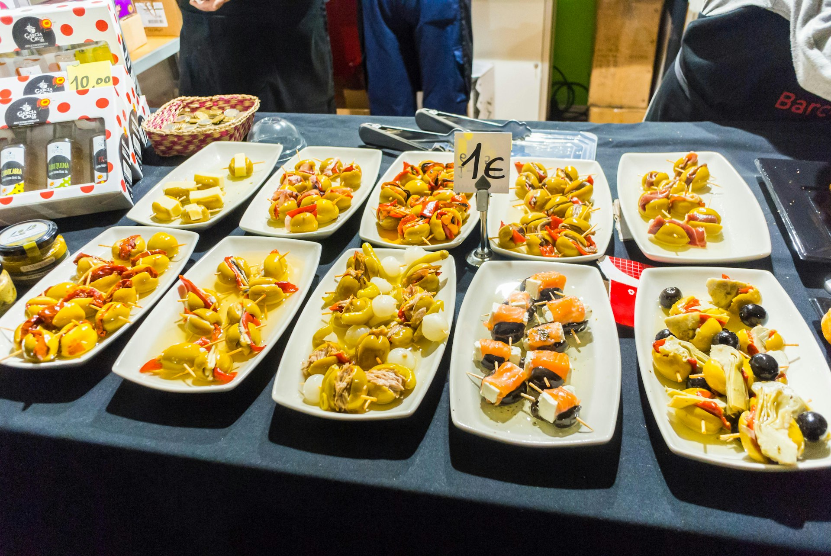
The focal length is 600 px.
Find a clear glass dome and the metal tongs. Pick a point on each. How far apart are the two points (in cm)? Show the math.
Clear glass dome: at (278, 136), depth ~ 104.5 cm
Metal tongs: at (467, 124), depth ~ 99.9 cm
Gap across the image ~ 32.8 cm
Depth gap = 104.5 - 99.9 = 4.6 cm
Distance = sqrt(gap across the image**2 + depth gap**2) = sqrt(32.8**2 + 4.6**2) = 33.1 cm
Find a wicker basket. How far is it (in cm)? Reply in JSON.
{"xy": [199, 133], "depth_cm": 99.0}
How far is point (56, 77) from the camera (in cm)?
91.4
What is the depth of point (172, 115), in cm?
105.9
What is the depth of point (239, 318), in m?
0.66
